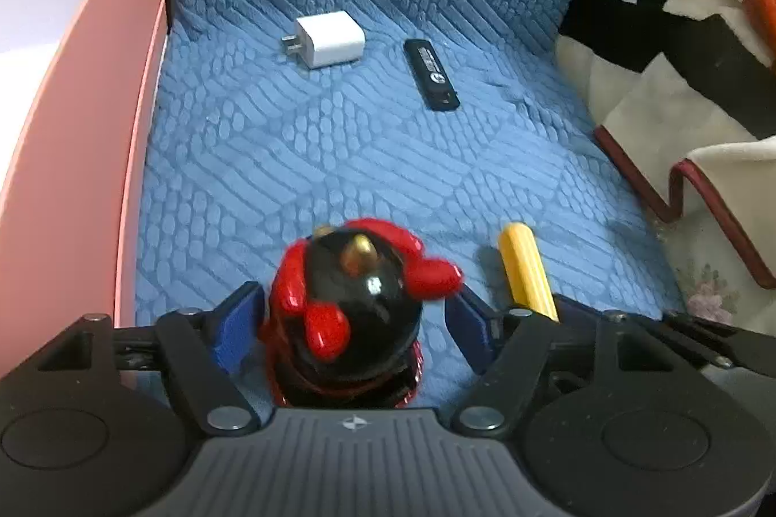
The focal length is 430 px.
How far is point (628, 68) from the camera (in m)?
0.310
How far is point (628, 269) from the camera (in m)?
0.258
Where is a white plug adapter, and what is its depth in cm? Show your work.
Pixel: (324, 40)
Edge pixels: (283, 47), (362, 31)
Span in pixels = √((362 - 283)² + (47 - 31)²) = 81 px
Actual span ≈ 6.3 cm
Distance from the camera = focal length · actual span / span in pixels = 430 · 6.3 / 81 = 33.4 cm
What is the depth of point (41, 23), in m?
0.273
